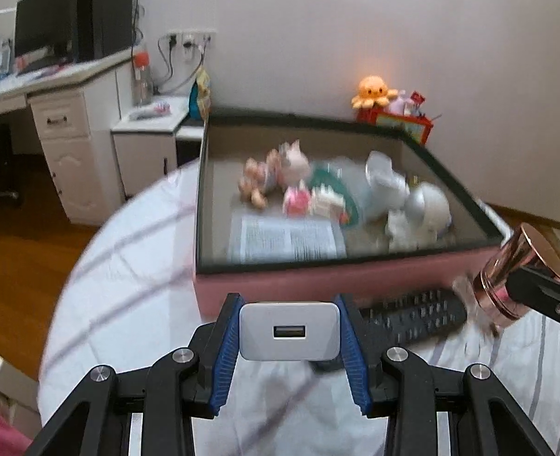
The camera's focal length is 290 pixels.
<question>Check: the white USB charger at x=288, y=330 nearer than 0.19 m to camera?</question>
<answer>yes</answer>
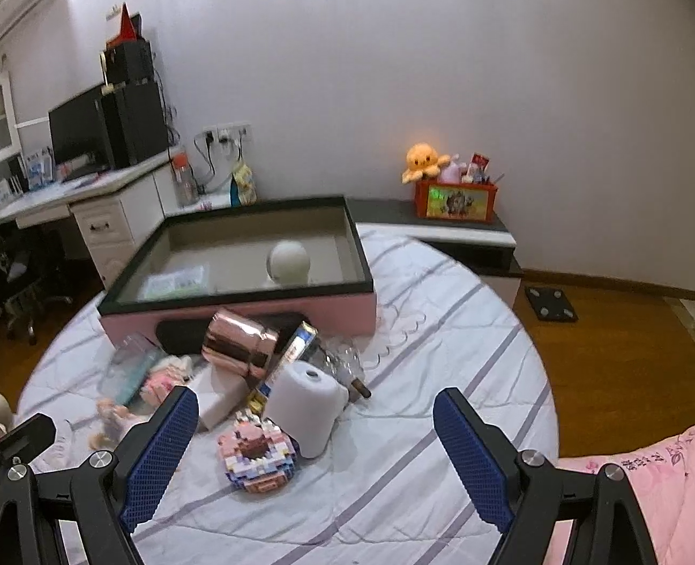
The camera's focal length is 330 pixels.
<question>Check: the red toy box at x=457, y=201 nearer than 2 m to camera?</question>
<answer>yes</answer>
